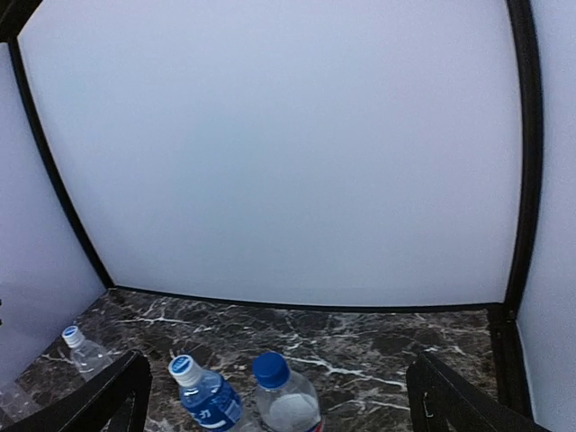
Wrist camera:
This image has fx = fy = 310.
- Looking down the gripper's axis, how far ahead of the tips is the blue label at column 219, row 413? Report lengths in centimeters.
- 11.7 centimeters
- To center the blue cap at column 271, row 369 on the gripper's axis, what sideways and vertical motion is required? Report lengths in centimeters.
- 0.8 centimeters to the left; 14.0 centimeters down
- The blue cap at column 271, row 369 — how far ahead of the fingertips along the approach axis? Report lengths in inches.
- 4.1 inches
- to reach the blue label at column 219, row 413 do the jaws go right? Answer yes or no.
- No
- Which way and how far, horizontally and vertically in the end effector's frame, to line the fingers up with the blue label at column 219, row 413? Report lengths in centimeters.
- 7.3 centimeters to the left; 25.8 centimeters down
